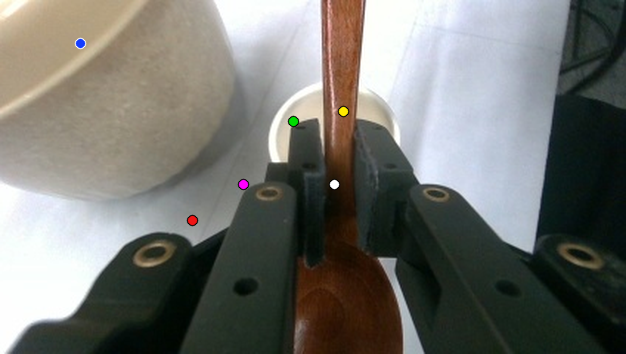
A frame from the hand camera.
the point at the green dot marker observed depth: 167 millimetres
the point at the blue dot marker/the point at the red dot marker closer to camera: the point at the blue dot marker
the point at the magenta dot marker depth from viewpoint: 226 millimetres
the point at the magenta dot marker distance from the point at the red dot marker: 43 millimetres
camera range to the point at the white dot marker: 107 millimetres
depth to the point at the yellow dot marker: 100 millimetres
